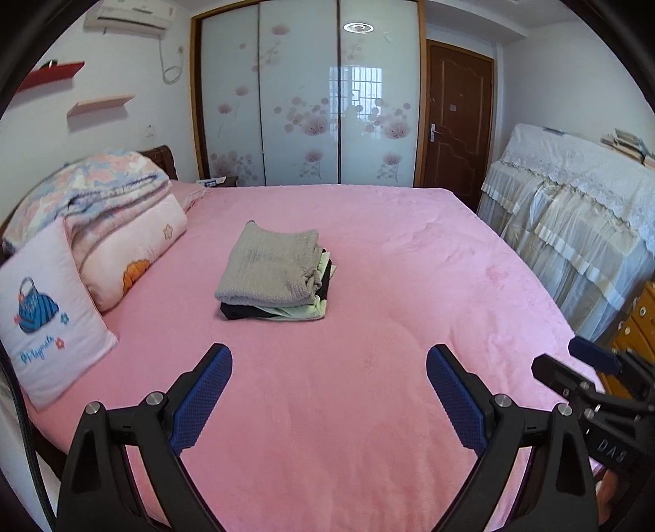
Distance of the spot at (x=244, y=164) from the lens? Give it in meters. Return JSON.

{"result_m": 2.134}

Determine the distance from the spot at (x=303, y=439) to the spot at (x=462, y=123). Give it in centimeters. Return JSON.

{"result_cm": 318.5}

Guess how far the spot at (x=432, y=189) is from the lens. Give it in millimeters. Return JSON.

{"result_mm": 1509}

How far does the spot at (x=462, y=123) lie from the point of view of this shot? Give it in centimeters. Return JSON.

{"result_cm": 219.3}

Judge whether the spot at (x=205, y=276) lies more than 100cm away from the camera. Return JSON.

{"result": false}

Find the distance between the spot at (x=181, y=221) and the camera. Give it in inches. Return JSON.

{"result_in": 38.3}

